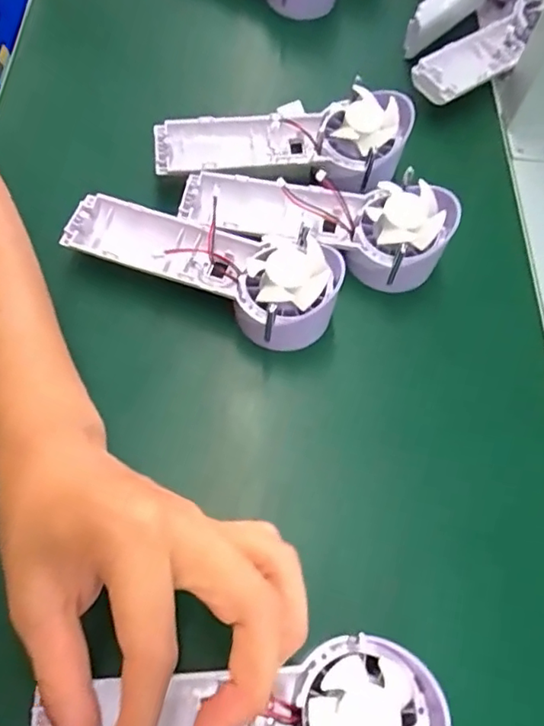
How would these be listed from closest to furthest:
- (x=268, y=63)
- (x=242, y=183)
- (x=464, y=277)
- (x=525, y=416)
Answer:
(x=242, y=183) < (x=525, y=416) < (x=464, y=277) < (x=268, y=63)

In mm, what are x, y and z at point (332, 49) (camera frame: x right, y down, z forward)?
(55, -286, 513)

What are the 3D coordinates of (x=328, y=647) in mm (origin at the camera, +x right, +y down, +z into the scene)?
(26, 131, 260)

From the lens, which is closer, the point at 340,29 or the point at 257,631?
the point at 257,631

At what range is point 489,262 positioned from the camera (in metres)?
0.442

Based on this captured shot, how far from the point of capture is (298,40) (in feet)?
1.652

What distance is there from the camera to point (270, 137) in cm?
39.2

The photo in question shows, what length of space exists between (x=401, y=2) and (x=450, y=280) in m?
0.257

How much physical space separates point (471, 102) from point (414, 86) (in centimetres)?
4.6

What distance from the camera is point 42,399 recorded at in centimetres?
27.2

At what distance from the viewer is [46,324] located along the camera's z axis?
307 millimetres

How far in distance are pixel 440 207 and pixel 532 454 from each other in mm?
195

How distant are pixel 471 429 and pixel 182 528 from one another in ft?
0.935

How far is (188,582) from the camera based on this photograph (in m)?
0.205

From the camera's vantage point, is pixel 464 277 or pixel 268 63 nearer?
pixel 464 277

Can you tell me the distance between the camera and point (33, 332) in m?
0.295

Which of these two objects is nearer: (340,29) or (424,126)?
(424,126)

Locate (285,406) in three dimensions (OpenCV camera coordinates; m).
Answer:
(0.010, 0.033, 0.422)

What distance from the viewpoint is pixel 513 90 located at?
0.454 m

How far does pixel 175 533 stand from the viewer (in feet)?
0.682

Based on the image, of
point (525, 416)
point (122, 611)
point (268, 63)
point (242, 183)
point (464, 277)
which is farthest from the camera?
point (268, 63)

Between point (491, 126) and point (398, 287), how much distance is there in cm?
16.9

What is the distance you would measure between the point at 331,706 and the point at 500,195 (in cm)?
37.3
